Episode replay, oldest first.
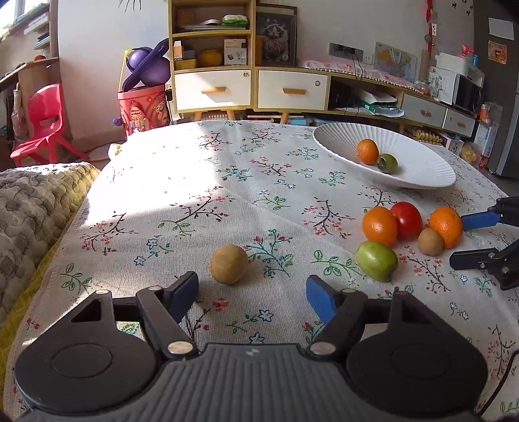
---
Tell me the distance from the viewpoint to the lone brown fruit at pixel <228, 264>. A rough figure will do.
about 0.15 meters
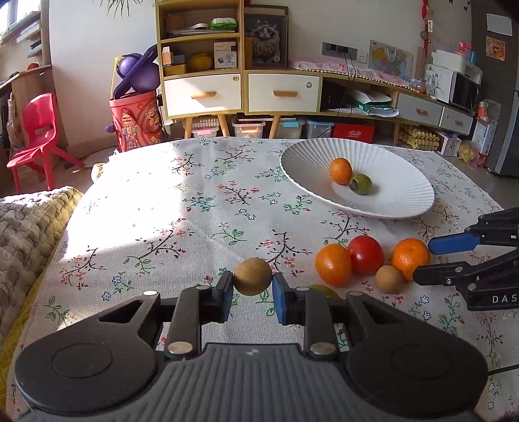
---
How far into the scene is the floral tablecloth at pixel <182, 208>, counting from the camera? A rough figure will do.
about 0.28 meters
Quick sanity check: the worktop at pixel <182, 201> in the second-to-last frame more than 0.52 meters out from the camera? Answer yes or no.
no
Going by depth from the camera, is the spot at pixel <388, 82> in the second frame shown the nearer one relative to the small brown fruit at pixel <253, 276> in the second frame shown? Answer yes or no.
no
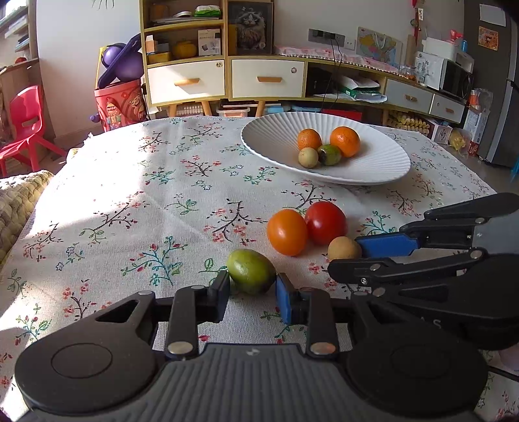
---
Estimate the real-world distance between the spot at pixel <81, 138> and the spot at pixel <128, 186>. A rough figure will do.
about 1.44 meters
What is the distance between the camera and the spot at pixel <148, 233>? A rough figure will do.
about 0.20 meters
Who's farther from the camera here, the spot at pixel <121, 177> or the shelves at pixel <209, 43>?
the shelves at pixel <209, 43>
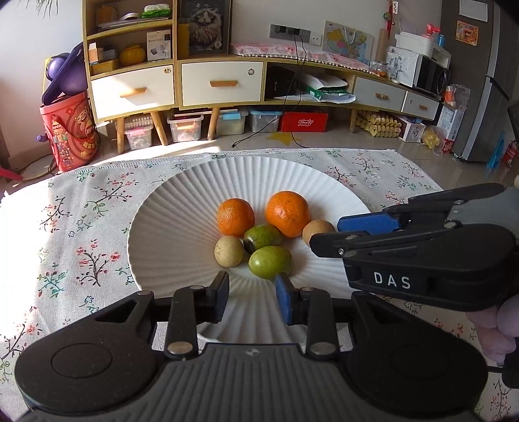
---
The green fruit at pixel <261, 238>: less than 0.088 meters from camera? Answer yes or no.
no
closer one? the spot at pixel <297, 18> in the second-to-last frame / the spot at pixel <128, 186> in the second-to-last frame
the spot at pixel <128, 186> in the second-to-last frame
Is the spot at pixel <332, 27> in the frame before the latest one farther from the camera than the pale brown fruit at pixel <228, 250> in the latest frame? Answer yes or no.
yes
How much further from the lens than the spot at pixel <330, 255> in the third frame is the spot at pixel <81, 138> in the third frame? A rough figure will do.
about 1.03 meters
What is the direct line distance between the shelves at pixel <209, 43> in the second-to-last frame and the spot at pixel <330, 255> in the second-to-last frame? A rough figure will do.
about 1.25 meters
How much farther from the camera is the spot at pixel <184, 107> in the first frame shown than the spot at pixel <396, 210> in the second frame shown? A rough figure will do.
0.81 meters
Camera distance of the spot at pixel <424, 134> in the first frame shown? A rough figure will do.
about 1.32 meters
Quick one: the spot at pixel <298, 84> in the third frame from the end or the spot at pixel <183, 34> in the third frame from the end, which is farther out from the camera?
the spot at pixel <298, 84> in the third frame from the end
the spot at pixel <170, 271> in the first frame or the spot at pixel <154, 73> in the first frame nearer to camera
the spot at pixel <170, 271> in the first frame
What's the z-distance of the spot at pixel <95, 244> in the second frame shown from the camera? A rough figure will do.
about 0.22 meters
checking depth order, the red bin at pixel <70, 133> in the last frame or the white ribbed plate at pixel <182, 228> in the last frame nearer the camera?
the white ribbed plate
